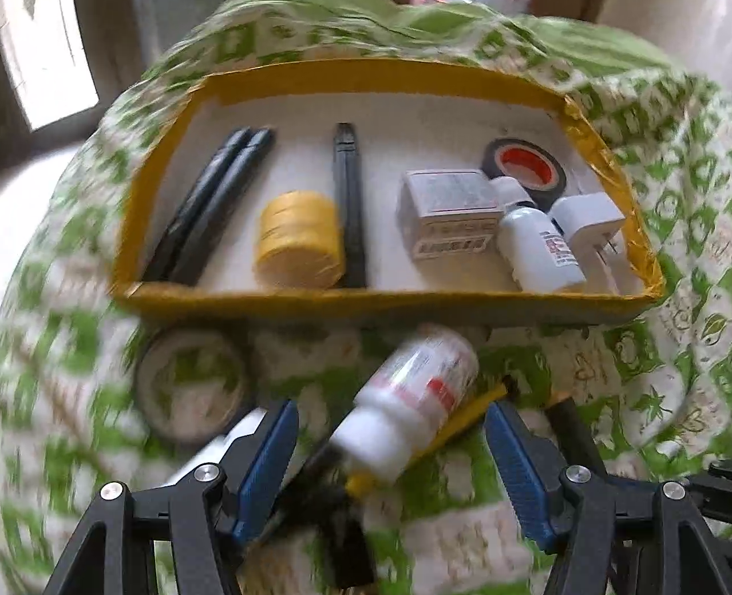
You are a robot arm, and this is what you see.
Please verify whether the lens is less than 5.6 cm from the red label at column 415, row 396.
No
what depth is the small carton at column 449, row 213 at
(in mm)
160 mm
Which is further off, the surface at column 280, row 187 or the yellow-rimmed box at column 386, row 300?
The surface at column 280, row 187
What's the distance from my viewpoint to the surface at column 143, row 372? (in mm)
133 mm
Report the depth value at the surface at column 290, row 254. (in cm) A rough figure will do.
14 cm
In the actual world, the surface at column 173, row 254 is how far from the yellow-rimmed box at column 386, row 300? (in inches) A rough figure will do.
5 in
